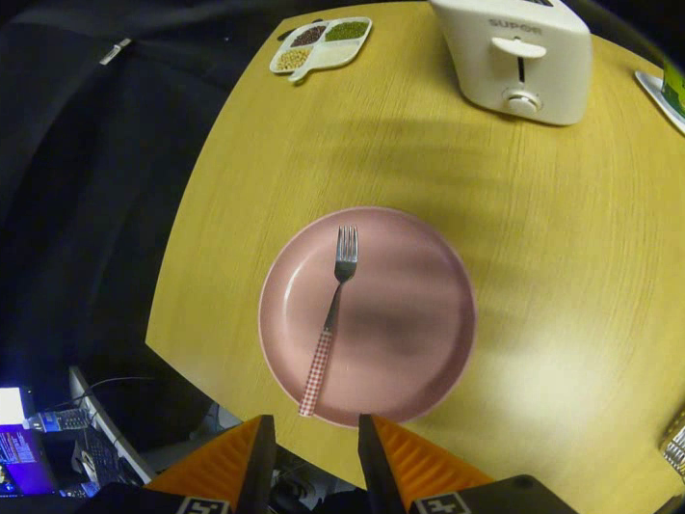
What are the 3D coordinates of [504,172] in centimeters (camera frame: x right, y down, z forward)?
(15.6, -9.8, 26.7)

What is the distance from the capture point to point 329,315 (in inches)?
12.06

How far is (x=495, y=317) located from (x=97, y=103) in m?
1.024

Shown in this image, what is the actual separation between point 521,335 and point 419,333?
0.093 meters

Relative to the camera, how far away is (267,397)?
336 millimetres

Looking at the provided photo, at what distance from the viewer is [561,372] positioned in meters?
0.204

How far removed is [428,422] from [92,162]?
3.188 ft

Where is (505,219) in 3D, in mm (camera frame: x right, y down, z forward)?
(147, -43, 259)

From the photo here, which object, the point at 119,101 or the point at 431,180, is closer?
the point at 431,180

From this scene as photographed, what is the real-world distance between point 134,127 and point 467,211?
882mm

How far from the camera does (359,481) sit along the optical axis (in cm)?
25.8

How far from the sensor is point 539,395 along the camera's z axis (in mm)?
208

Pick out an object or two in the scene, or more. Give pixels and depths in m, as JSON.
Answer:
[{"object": "pink plate", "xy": [424, 257], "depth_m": 0.278}]

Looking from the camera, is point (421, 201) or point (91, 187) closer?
point (421, 201)

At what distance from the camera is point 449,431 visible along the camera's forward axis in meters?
0.234

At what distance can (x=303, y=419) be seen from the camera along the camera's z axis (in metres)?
0.307

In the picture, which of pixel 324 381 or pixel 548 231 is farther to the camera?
pixel 324 381

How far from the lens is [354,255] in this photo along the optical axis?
314 millimetres
